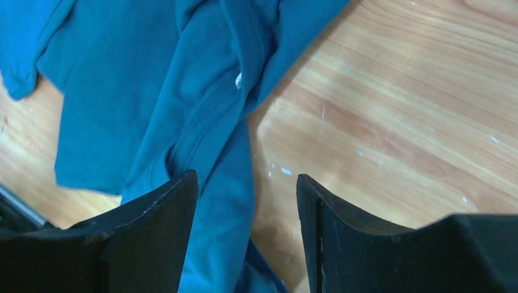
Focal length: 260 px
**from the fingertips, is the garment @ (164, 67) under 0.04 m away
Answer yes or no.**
No

